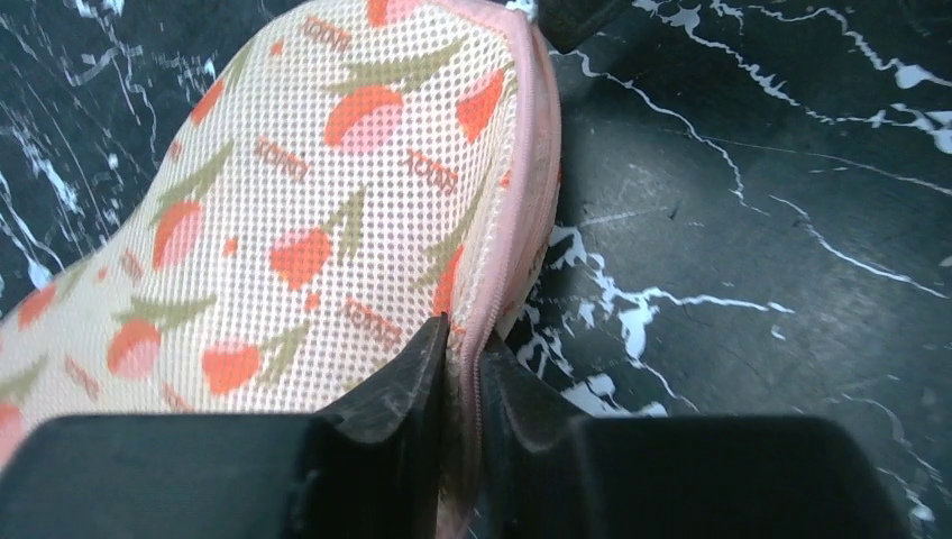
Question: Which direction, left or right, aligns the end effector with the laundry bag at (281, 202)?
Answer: Left.

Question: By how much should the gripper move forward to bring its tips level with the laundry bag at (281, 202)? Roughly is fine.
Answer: The laundry bag at (281, 202): 4 cm.

